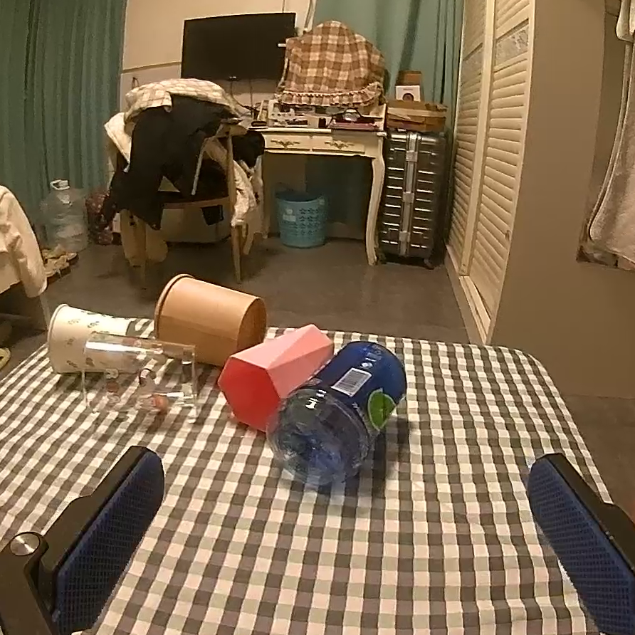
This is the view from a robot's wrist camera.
Suppose the picture is spun 180°: on which side of the tan cylinder near [219, 321] does the blue-labelled bottle near [326, 427] land, left or right?
1) right
2) left
2
Was the camera aimed too far left to have the tan cylinder near [219, 321] centred?
1) yes
2) no
2
A graduated filter darkens the photo progressively toward its bottom edge. Which of the tan cylinder near [219, 321] or the blue-labelled bottle near [326, 427] gets darkened more?
1) the tan cylinder
2) the blue-labelled bottle
2
